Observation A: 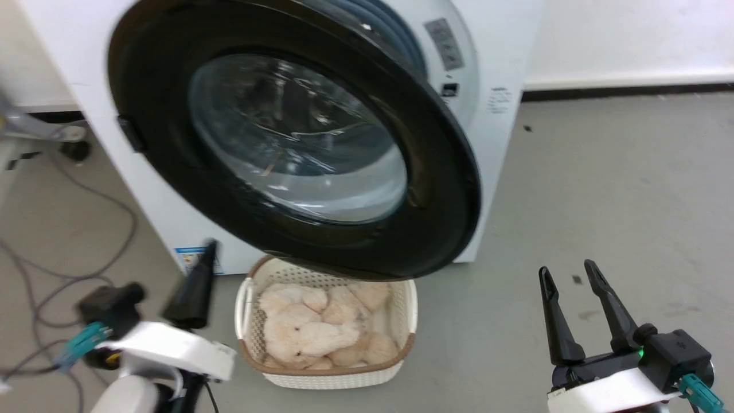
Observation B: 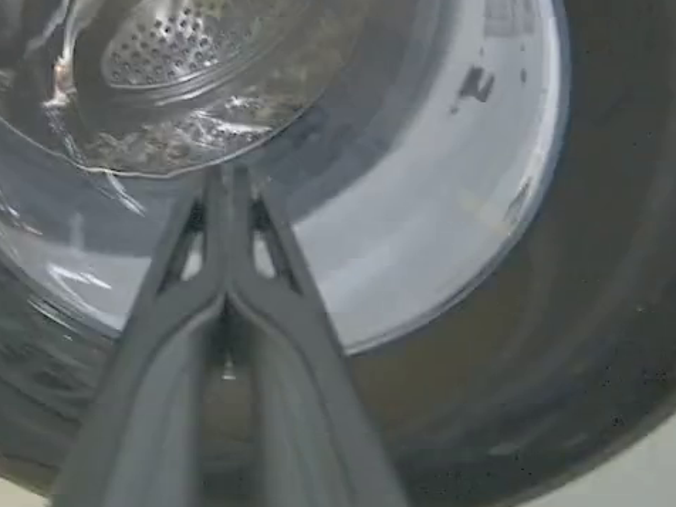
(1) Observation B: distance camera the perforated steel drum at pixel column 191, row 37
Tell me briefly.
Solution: It's 0.422 m away.
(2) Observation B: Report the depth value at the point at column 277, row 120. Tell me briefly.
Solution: Approximately 0.469 m.
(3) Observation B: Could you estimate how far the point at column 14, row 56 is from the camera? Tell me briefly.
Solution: About 0.385 m.
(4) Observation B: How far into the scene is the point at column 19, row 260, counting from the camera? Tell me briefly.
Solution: About 0.415 m from the camera.
